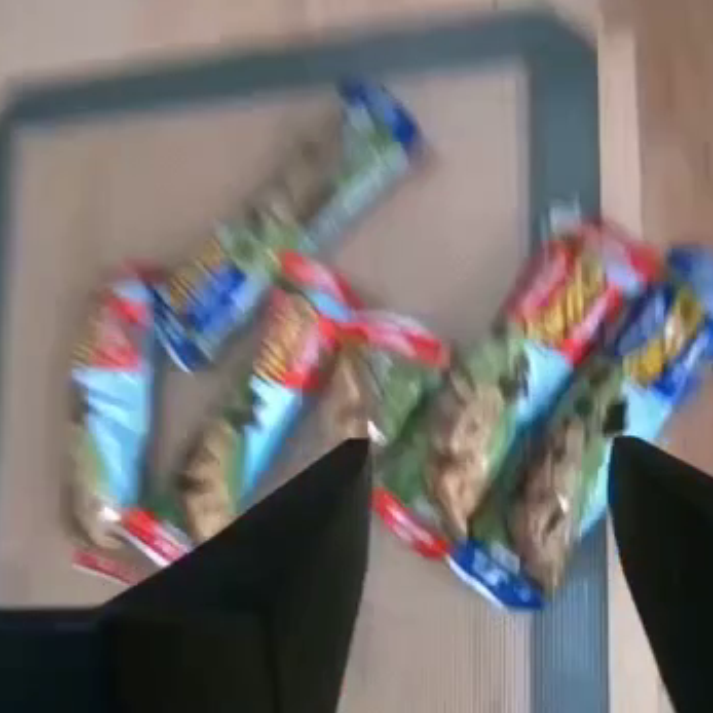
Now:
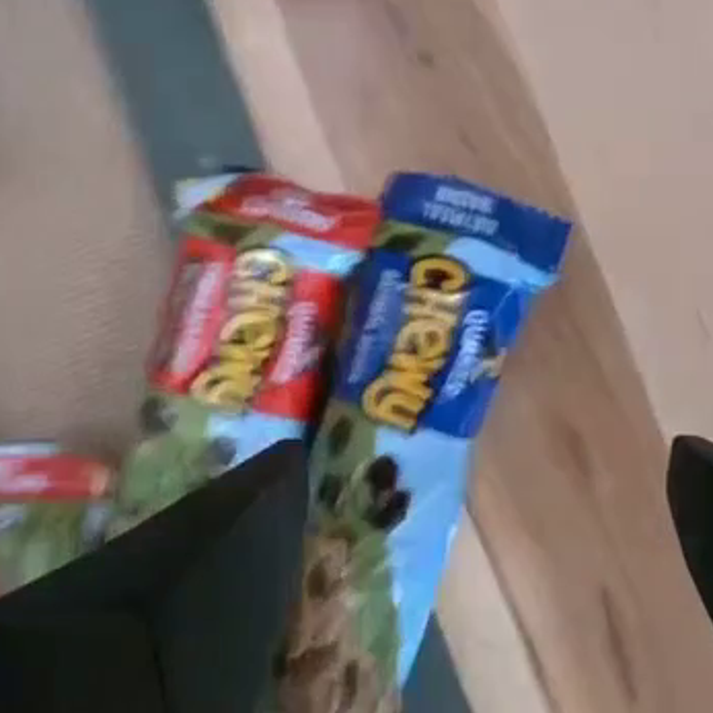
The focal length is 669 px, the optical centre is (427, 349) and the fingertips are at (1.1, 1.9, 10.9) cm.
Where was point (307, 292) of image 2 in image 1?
[608, 294]
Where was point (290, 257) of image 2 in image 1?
[605, 271]
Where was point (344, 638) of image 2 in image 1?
[561, 487]
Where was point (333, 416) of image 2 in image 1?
[601, 363]
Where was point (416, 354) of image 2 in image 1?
[662, 347]
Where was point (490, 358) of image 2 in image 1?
[701, 366]
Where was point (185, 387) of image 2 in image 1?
[524, 320]
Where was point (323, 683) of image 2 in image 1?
[540, 509]
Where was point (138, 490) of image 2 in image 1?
[479, 367]
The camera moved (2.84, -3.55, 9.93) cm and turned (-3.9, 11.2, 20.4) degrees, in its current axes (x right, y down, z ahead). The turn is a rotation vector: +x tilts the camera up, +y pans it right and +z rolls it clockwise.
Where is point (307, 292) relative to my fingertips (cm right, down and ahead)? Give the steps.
In image 1: (608, 294)
Lens distortion: small
With the camera's turn undone = (608, 294) rotated by (3.9, -11.2, -20.4) degrees = (439, 215)
Disparity in x = 439 - 307 = 132 px
Pixels from centre = 439 - 427 = 12 px
Depth = (focal length * move right - pixels from centre * move ahead) / disparity = (669 * 2.84 - 12 * 9.93) / 132 = (1899.96 - 119.16) / 132 = 1780.8 / 132 = 13.5 cm
Right of the camera = (x - centre x) * depth / focal length = (307 - 427) * 13.5 / 669 = -2.4 cm
Down from the camera = (y - centre y) * depth / focal length = (292 - 349) * 13.5 / 669 = -1.2 cm
Offset = (right, down, depth) - fingertips = (-2.4, -1.2, 13.5) - (1.1, 1.9, 10.9) = (-3.5, -3.1, 2.6) cm
Would the fingertips close on that exact spot? no
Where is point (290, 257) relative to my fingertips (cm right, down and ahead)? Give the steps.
In image 1: (605, 271)
Lens distortion: small
With the camera's turn undone = (605, 271) rotated by (3.9, -11.2, -20.4) degrees = (429, 194)
Disparity in x = 429 - 290 = 139 px
Pixels from centre = 429 - 427 = 2 px
Depth = (focal length * move right - pixels from centre * move ahead) / disparity = (669 * 2.84 - 2 * 9.93) / 139 = (1899.96 - 19.86) / 139 = 1880.1 / 139 = 13.5 cm
Right of the camera = (x - centre x) * depth / focal length = (290 - 427) * 13.5 / 669 = -2.8 cm
Down from the camera = (y - centre y) * depth / focal length = (257 - 349) * 13.5 / 669 = -1.9 cm
Offset = (right, down, depth) - fingertips = (-2.8, -1.9, 13.5) - (1.1, 1.9, 10.9) = (-3.9, -3.8, 2.6) cm
Would the fingertips close on that exact spot? no
